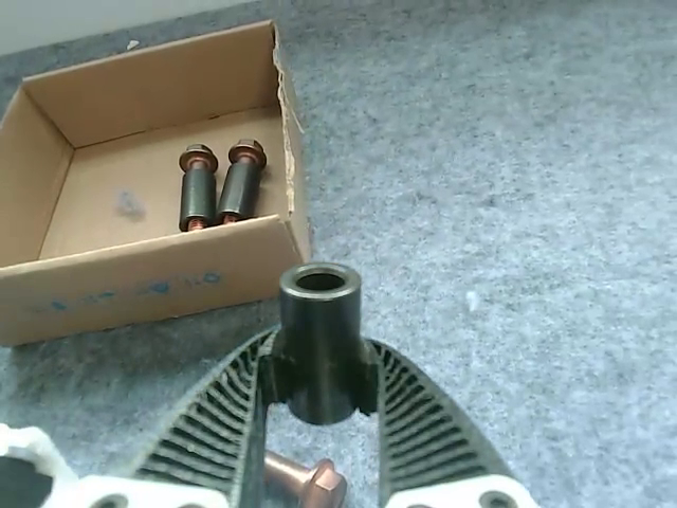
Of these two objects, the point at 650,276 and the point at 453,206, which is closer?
the point at 650,276

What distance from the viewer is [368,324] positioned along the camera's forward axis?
0.672 feet

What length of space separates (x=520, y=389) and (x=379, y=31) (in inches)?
10.44

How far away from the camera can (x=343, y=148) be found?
0.27 m

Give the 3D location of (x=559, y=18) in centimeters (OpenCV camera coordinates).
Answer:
(13.5, -15.3, 31.0)

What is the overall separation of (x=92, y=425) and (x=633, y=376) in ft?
0.70

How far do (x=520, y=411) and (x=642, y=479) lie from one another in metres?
0.04

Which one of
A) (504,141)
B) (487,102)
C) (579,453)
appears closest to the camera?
(579,453)

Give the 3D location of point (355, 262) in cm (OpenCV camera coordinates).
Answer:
(0.2, 0.4, 22.5)

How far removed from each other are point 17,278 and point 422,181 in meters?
0.18

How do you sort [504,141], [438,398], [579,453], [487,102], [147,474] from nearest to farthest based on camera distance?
[147,474] < [438,398] < [579,453] < [504,141] < [487,102]

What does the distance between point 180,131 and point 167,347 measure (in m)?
0.15

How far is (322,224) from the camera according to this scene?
242 mm

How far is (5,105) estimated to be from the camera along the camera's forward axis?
1.203ft

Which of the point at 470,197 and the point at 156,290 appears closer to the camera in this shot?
the point at 156,290

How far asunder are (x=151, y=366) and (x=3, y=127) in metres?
0.16

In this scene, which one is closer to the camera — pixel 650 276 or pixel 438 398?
pixel 438 398

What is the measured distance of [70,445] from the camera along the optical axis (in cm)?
19.6

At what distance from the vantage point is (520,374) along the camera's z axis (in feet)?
0.60

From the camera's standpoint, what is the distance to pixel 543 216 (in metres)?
0.22

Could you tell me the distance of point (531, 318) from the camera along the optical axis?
7.65 inches

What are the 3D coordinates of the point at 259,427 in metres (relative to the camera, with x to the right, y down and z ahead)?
(-0.018, 0.034, 0.093)

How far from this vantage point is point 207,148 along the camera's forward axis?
26.5 centimetres
